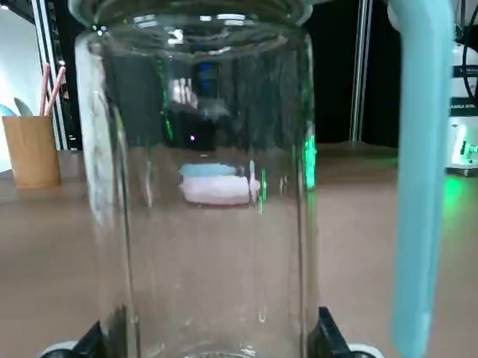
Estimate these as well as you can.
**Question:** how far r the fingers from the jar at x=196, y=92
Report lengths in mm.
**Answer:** 105 millimeters.

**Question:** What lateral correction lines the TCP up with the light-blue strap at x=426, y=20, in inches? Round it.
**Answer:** Right 2 inches.

